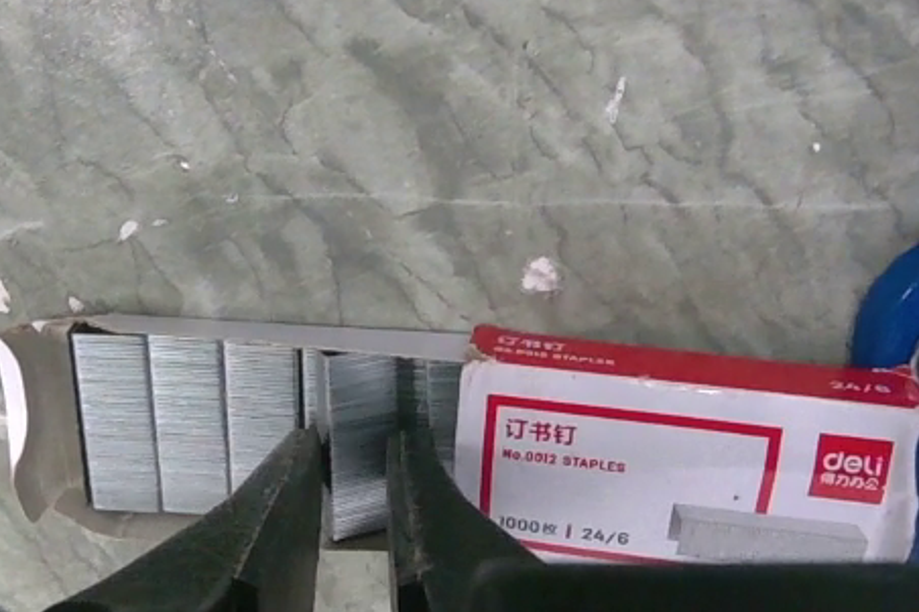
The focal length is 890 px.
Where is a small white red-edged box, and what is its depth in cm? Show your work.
Pixel: (645, 456)
Edge pixels: (458, 435), (914, 484)
Span in pixels = √((914 - 458)² + (484 - 435)²) = 459 px
Physical span ≈ 7.2 cm
Distance = focal length × physical span / span in pixels = 890 × 7.2 / 459 = 14.0 cm
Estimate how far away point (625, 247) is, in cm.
14.1
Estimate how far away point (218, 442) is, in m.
0.156
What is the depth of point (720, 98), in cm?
13.1
